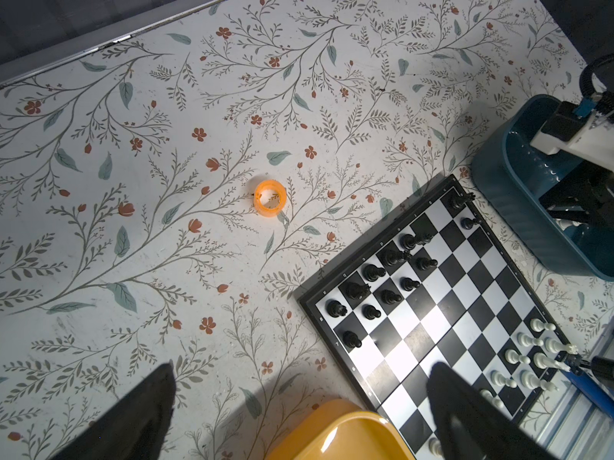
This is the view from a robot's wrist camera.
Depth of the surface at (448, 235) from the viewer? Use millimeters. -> 356 mm
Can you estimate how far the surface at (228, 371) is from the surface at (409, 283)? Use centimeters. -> 22.8 cm
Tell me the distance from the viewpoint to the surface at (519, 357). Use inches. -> 13.1 in
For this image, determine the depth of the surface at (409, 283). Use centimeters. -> 31.9 cm
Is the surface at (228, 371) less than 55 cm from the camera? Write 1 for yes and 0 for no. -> 1
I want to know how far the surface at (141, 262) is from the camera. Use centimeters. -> 27.7 cm
